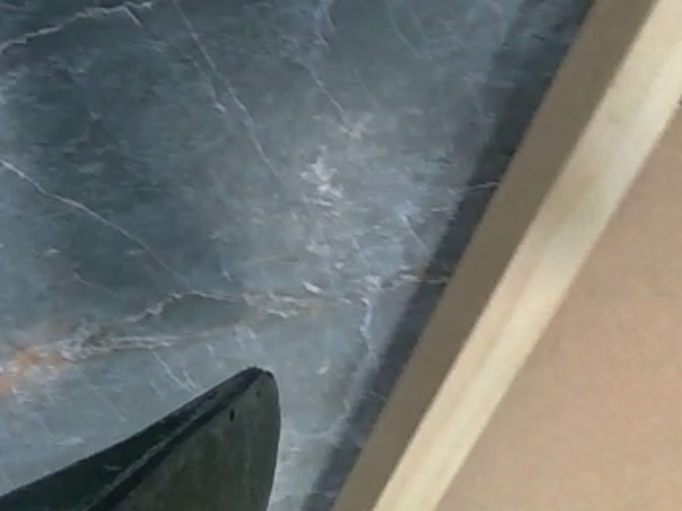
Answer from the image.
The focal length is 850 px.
(1) Which is closest to the camera between the surface at x=355, y=249 and the surface at x=210, y=2?
A: the surface at x=210, y=2
B: the surface at x=355, y=249
Solution: A
(2) Guess how far the surface at x=602, y=228 is from the lens.
A: 51.4 centimetres
B: 16.1 centimetres
C: 9.0 centimetres
D: 28.7 centimetres
Solution: B
(3) is the surface at x=34, y=384 more distant from the lens than the surface at x=196, y=87
A: Yes
B: No
Solution: A
(4) Measure how far the surface at x=488, y=128 and the surface at x=34, y=384 are from each other.
A: 6.0 centimetres
B: 9.3 centimetres
Solution: B
(5) How long would a straight line from the surface at x=210, y=2 to the surface at x=196, y=87 be?
Solution: 1.3 centimetres.
(6) Estimate how far from the lens the surface at x=159, y=159 is.
A: 22.8 centimetres
B: 8.7 centimetres
C: 14.1 centimetres
Solution: C
(7) Taking 8 centimetres as the threshold, is the surface at x=488, y=128 beyond it from the camera?
A: Yes
B: No
Solution: A
(8) Based on this photo, what's the distance between the surface at x=602, y=228 and the surface at x=159, y=159?
A: 8.2 centimetres
B: 4.0 centimetres
Solution: A
